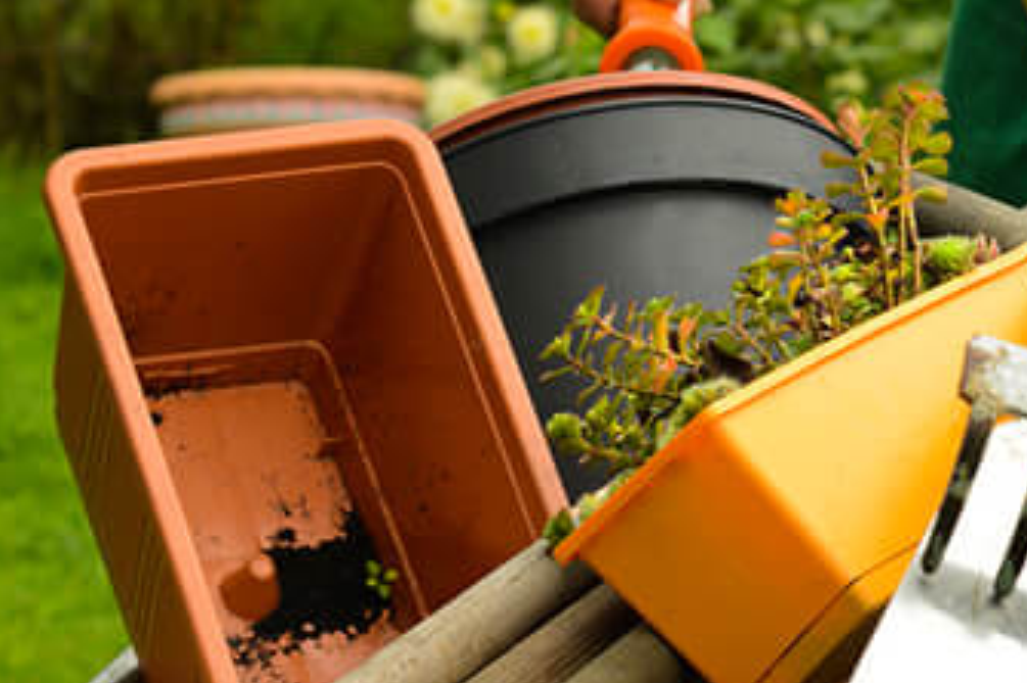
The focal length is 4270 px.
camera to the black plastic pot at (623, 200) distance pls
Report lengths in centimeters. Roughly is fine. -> Approx. 219 centimeters
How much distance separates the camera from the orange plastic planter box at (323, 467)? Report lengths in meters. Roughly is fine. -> Approx. 2.25 meters
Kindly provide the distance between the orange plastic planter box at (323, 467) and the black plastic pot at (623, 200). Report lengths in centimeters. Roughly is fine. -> Approx. 22 centimeters
